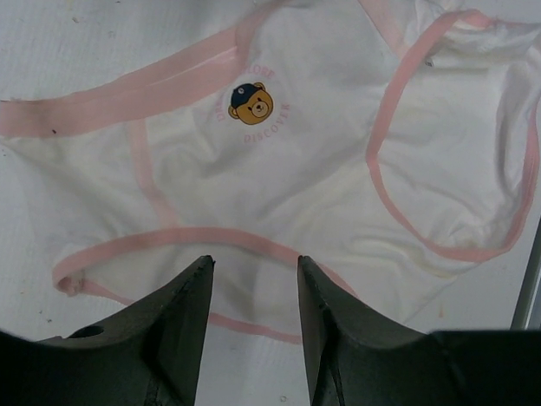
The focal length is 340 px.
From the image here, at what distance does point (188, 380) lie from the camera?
9.9 centimetres

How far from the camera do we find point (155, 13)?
182 mm

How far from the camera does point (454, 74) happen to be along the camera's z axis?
0.208 m

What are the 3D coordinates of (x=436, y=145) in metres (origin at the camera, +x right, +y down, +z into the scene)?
(0.104, -0.036, 0.209)

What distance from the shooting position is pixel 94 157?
0.182 meters

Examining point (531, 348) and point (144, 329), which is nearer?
point (531, 348)

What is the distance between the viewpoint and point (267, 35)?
168 mm

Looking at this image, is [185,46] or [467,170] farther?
[467,170]

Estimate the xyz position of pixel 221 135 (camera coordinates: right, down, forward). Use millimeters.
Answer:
(-27, -37, 188)

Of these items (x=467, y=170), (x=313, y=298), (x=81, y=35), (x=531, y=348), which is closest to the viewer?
(x=531, y=348)

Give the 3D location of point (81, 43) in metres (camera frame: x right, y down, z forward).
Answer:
(-0.099, -0.084, 0.178)

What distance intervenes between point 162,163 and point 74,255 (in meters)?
0.070

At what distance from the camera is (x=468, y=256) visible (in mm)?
217

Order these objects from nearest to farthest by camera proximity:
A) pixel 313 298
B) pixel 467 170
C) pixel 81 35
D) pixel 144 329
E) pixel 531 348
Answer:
1. pixel 531 348
2. pixel 144 329
3. pixel 313 298
4. pixel 81 35
5. pixel 467 170

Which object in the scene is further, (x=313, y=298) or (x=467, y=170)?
(x=467, y=170)

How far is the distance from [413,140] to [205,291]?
0.512 ft

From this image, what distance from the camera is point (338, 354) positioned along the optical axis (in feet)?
0.206

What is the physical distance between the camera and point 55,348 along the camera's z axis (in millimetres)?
41

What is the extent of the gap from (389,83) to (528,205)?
5.07 inches

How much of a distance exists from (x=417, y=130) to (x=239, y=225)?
0.124 metres

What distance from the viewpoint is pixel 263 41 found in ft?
0.554

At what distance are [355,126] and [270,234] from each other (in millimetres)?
80

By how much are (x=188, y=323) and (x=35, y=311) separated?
0.451 ft
